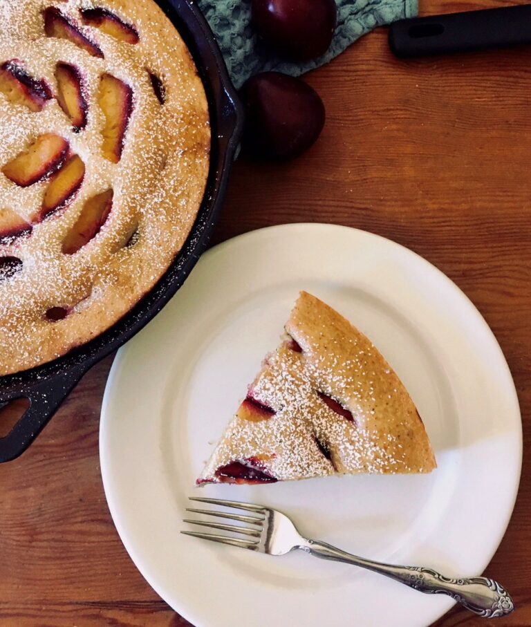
Physically, out of the silver fork at x=289, y=538 and the fork tines at x=229, y=527, the larger is the silver fork.
The slice of plum cake at x=321, y=410 measures one hundred twenty millimetres across.
From the viewpoint of this photo, the ornate fork handle at x=428, y=581 is four hundred fifty-seven millimetres away.
Measured across, the fork tines at x=229, y=527 comes to twenty-four millimetres.
Judging from the image, the ornate fork handle at x=428, y=581 is about one hundred seventeen millimetres long.
Side to side, the width of the dark purple plum at x=281, y=115 is about forty-eight millimetres.
